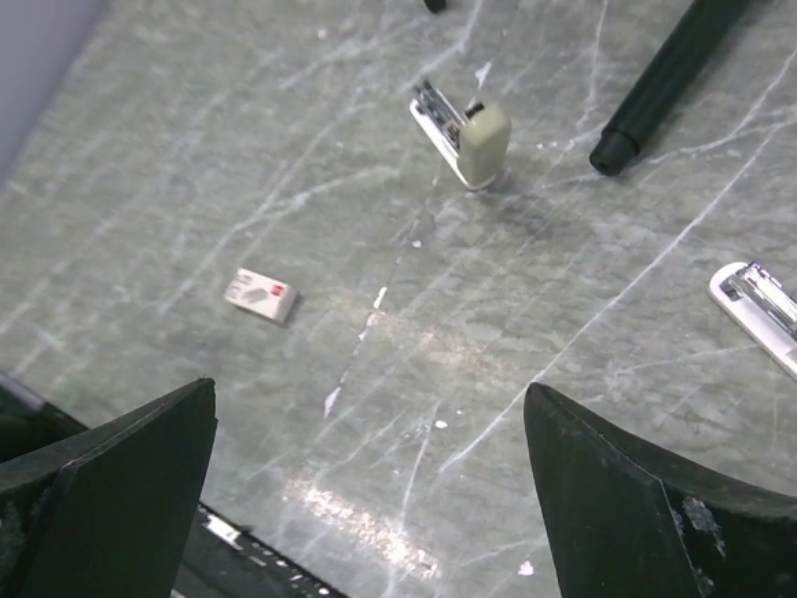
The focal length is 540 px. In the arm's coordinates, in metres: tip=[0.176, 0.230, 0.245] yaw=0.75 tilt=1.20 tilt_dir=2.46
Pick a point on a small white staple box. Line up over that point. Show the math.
Small white staple box: at (253, 292)
Going straight down, the gripper lands at: (501, 454)
Error right in the image: about -0.192 m
Error up in the image: about 0.134 m
Image right, in the arm's axes = (cos(yaw), sin(yaw)) = (cos(0.75), sin(0.75)) = (0.732, 0.682)
Image up, in the arm's axes = (-sin(yaw), cos(yaw)) = (-0.682, 0.732)
Move = error right * image right + error up * image up = -0.192 * (0.732, 0.682) + 0.134 * (-0.682, 0.732) = (-0.232, -0.033) m
Goal = tip + move = (0.176, 0.230) + (-0.232, -0.033) = (-0.056, 0.197) m
Length of the move = sqrt((-0.232)^2 + (-0.033)^2) = 0.234 m
Lined up already (within 0.02 m)? 0.234 >= 0.02, so no
